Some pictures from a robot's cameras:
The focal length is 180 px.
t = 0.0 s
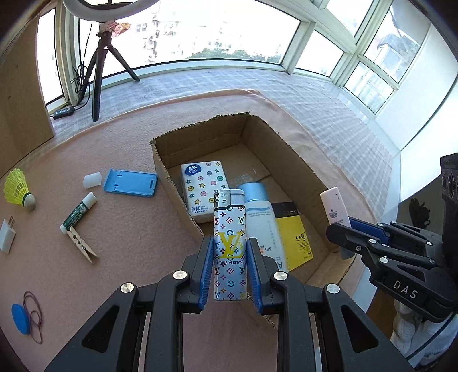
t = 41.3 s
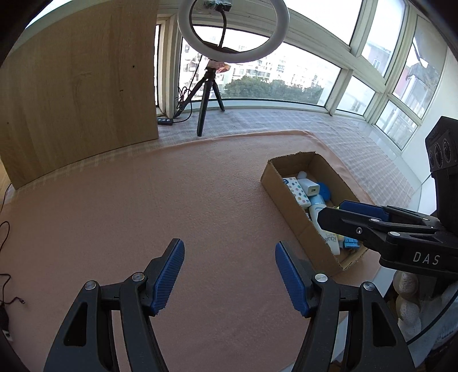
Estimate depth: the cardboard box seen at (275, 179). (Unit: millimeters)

333 mm, roughly.

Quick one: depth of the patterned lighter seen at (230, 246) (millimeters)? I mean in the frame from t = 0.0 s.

Close to 115 mm.

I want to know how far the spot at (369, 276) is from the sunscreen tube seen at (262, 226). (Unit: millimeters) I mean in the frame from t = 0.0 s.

About 272 mm.

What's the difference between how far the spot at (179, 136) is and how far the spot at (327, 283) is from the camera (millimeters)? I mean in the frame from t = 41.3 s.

Approximately 388 mm.

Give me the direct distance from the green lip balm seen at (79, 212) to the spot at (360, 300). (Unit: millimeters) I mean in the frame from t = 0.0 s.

Around 466 mm.

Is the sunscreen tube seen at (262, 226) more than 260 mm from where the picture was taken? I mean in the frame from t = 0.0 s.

No.

